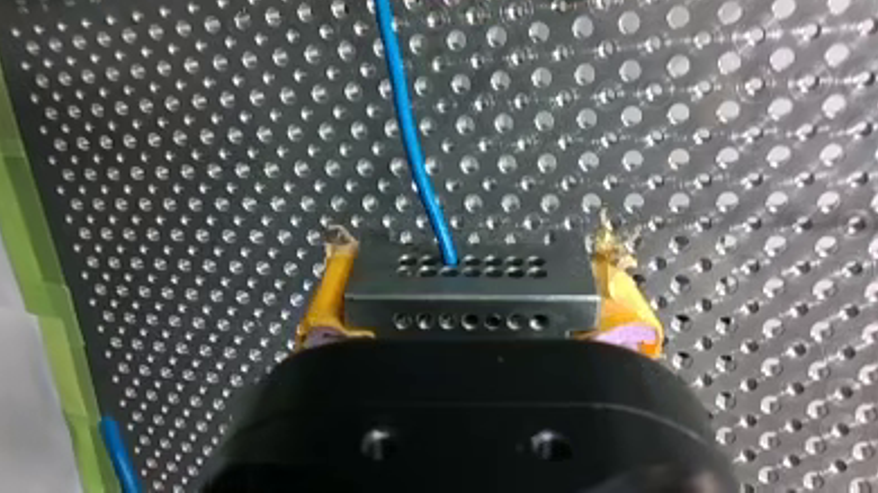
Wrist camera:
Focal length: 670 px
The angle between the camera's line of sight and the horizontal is 59 degrees.
